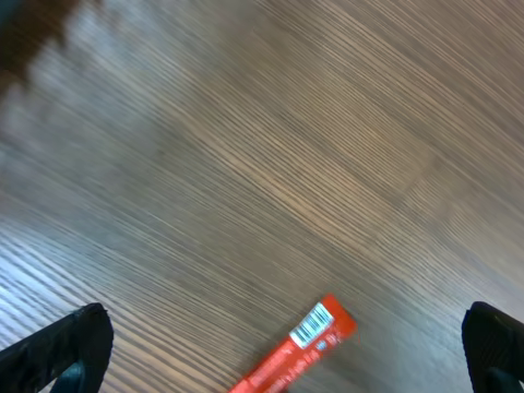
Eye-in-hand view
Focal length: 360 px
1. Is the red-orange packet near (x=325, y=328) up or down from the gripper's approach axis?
down
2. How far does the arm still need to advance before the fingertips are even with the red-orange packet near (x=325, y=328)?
12.3 cm
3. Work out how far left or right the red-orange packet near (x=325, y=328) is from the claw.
right: 2.7 cm
